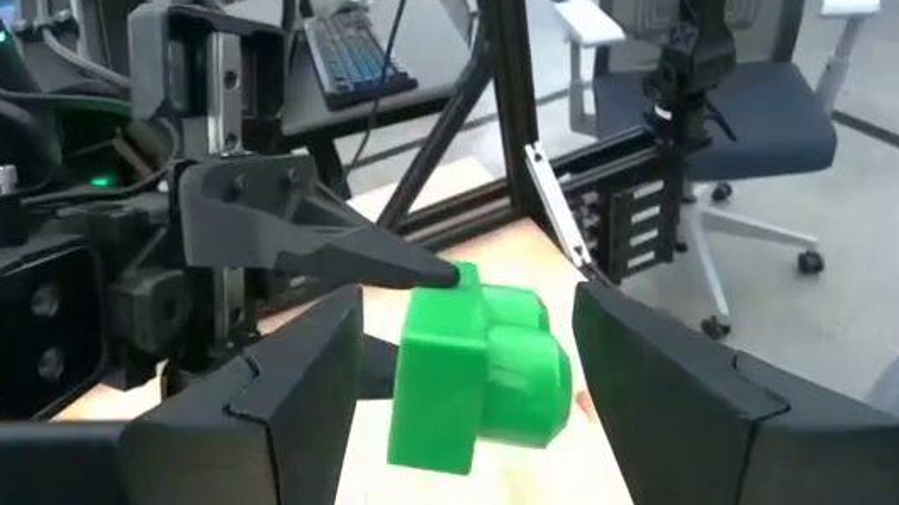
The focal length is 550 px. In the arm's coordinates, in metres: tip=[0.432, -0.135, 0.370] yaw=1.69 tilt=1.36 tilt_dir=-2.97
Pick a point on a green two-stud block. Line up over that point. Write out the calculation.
Green two-stud block: at (480, 370)
Where the gripper would land: (482, 384)
Offset right in the image ≈ -0.001 m
Offset up in the image ≈ 0.003 m
Image right, in the arm's axes = (cos(yaw), sin(yaw)) = (cos(1.69), sin(1.69)) = (-0.119, 0.993)
Image up, in the arm's axes = (-sin(yaw), cos(yaw)) = (-0.993, -0.119)
Move = offset right * image right + offset up * image up = -0.001 * (-0.119, 0.993) + 0.003 * (-0.993, -0.119) = (-0.003, -0.001) m
New position = tip + move = (0.432, -0.135) + (-0.003, -0.001) = (0.429, -0.136) m
Distance to move = sqrt((-0.003)^2 + (-0.001)^2) = 0.003 m
Lined up to begin with (within 0.02 m)? 0.003 < 0.02, so yes
